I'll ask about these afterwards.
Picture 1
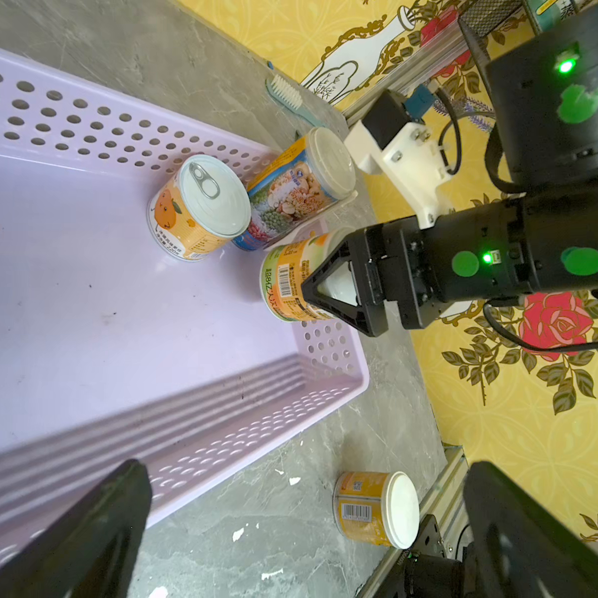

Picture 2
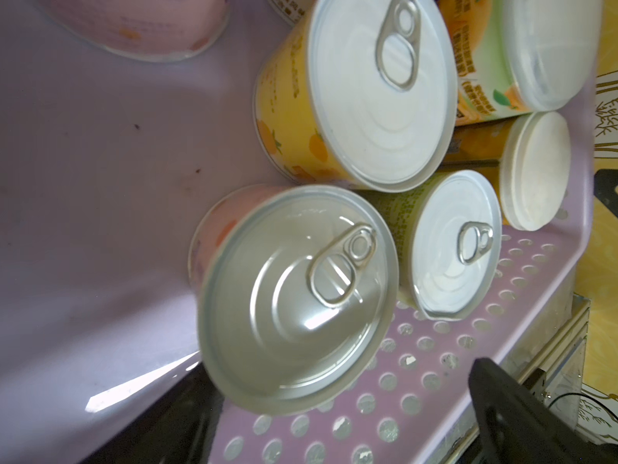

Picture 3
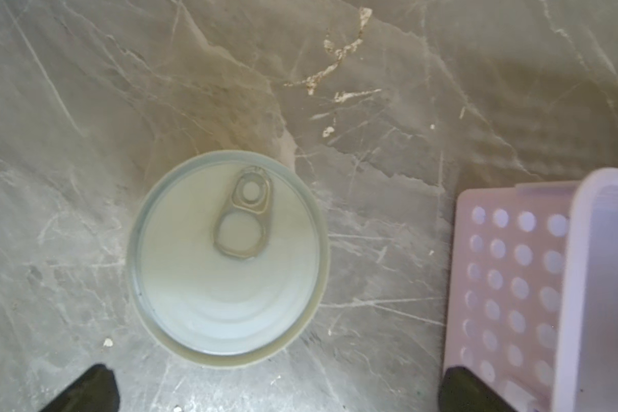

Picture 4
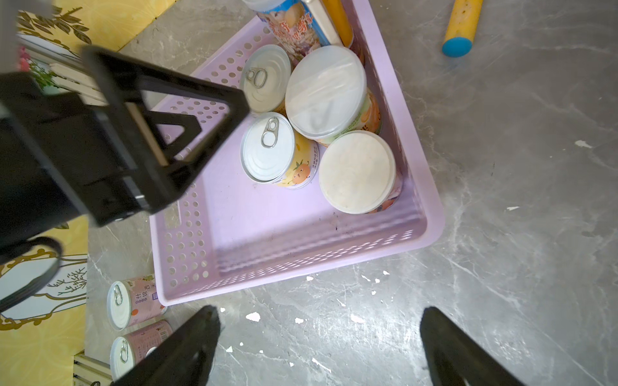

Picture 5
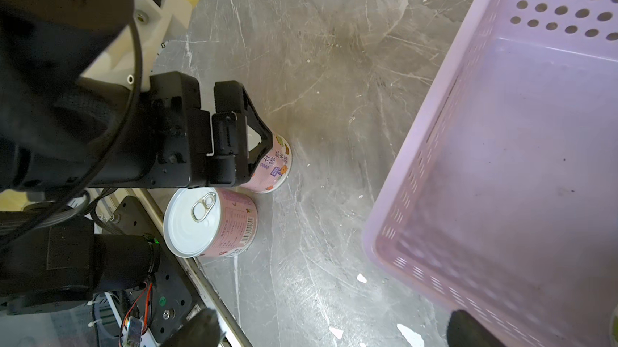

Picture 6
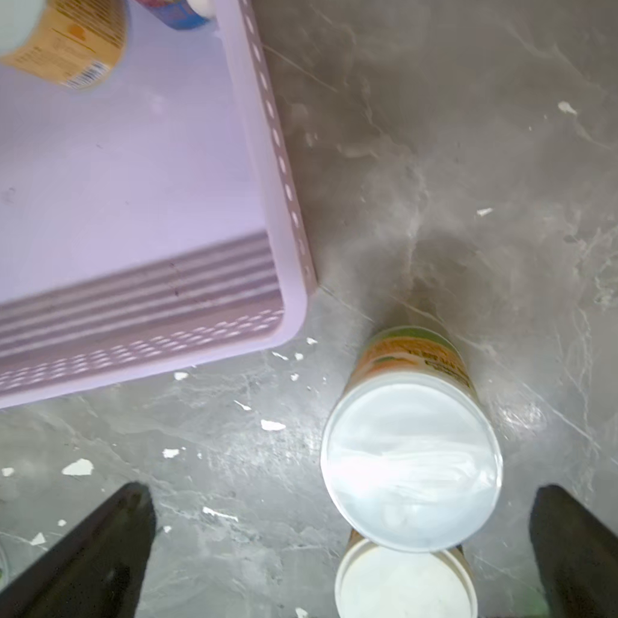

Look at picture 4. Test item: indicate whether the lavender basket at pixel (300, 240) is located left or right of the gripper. Left.
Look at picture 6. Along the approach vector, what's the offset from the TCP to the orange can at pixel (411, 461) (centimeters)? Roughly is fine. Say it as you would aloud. Six centimetres.
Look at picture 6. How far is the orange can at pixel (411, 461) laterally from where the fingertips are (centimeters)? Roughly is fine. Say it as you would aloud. Right by three centimetres.
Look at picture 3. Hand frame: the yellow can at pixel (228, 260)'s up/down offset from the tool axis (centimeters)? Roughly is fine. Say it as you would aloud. Up by one centimetre.
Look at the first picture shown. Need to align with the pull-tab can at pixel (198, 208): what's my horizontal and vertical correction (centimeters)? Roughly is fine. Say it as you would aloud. Left by nine centimetres, up by two centimetres.
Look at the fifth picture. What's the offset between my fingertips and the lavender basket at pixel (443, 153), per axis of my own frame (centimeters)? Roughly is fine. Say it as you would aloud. Right by twelve centimetres, up by zero centimetres, forward by seventeen centimetres.
